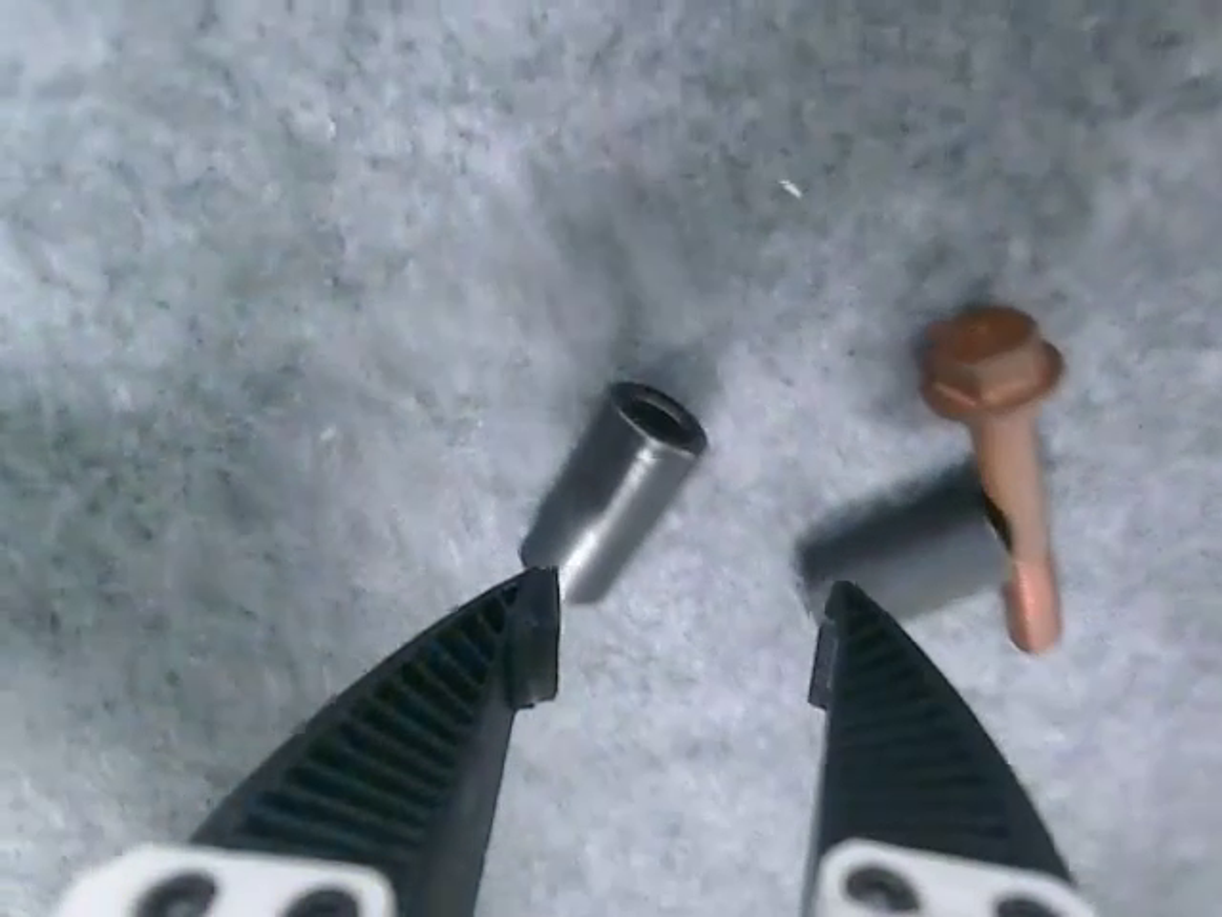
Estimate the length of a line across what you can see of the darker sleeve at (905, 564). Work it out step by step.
Physical size ~ 2.1 cm
Edge pixels: (881, 497), (923, 612)
Size in the image = sqrt((923 - 881)**2 + (612 - 497)**2) = 122 px
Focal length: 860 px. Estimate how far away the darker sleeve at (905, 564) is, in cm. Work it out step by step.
Depth = focal length * physical size / size in the image = 860 * 2.1 / 122 = 14.8 cm
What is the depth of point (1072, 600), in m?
0.172
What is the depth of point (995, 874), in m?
0.075
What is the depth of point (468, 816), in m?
0.092
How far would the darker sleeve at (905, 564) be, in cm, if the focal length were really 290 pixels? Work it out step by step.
Depth = focal length * physical size / size in the image = 290 * 2.1 / 122 = 5.0 cm
